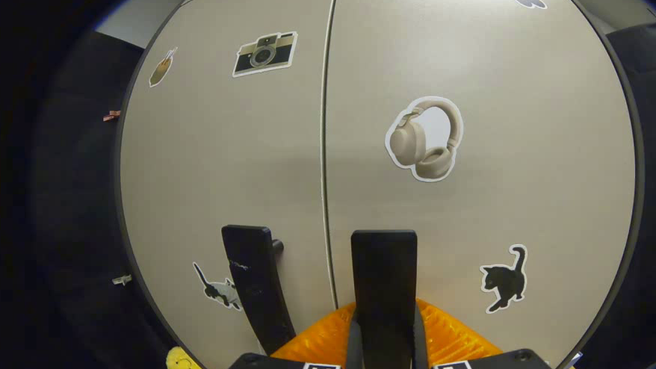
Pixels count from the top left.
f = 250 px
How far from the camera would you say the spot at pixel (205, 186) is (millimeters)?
165 mm

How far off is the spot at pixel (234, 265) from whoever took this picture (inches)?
4.8 in

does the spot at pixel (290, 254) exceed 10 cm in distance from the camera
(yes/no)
yes

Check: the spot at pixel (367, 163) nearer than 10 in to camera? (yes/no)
yes

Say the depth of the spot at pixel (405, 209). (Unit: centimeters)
12.8 cm

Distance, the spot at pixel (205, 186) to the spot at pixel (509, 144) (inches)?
8.2 in

